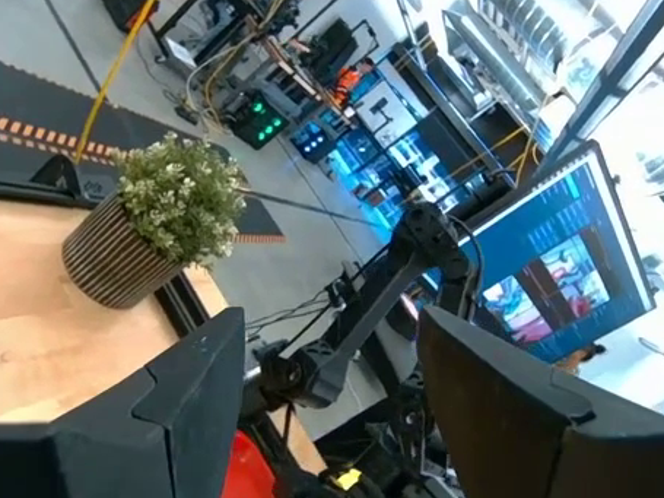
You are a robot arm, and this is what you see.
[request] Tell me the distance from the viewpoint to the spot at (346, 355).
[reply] 63.7 centimetres
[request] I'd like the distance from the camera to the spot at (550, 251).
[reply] 103.1 centimetres
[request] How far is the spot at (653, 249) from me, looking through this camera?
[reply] 381.2 centimetres
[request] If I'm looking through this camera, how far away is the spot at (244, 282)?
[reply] 282.0 centimetres
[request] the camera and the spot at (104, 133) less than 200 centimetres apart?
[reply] No
